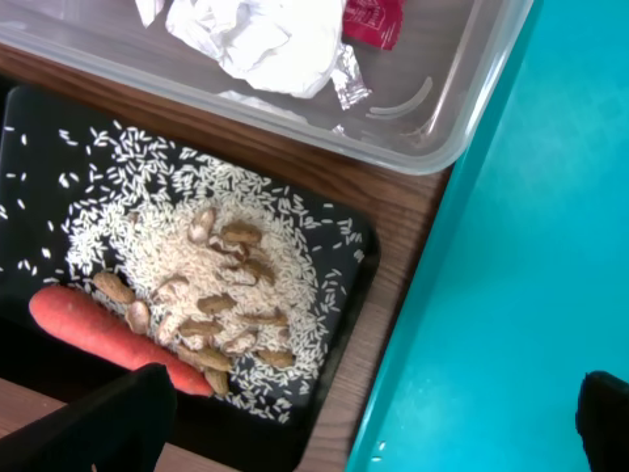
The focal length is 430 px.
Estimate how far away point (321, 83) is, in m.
0.226
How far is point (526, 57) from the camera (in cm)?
23.8
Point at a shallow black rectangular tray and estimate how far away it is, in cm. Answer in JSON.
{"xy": [4, 346], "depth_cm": 29.9}
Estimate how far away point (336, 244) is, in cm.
27.1
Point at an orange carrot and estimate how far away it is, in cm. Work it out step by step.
Position in the image: (68, 315)
Opposite edges: (32, 296), (208, 384)
Apparent size = √((208 − 32)² + (384 − 296)²) = 197 px
True size ≈ 12.9 cm
Distance = focal length × true size / apparent size = 430 × 12.9 / 197 = 28.2 cm
